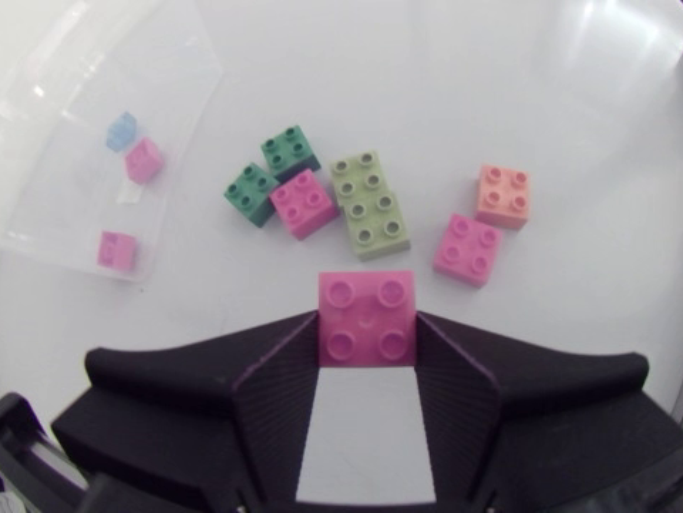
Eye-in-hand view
Of point (579, 44) and the pink brick located at (367, 317), nearest the camera position is the pink brick located at (367, 317).
Point (584, 197) lies at roughly 17.0 cm from the camera.
Point (436, 13) sits deeper in the scene than point (578, 150), by 6.4 cm.
Of point (567, 335) and point (195, 127), the shallower in depth is point (567, 335).
distance from point (195, 127) to the pink brick located at (367, 317) is roughly 26.3 cm
Point (578, 150) lies at a distance from point (225, 54) of about 35.6 cm.
In the real scene, point (579, 44) and point (567, 335) are separated by 27.6 cm, point to point.
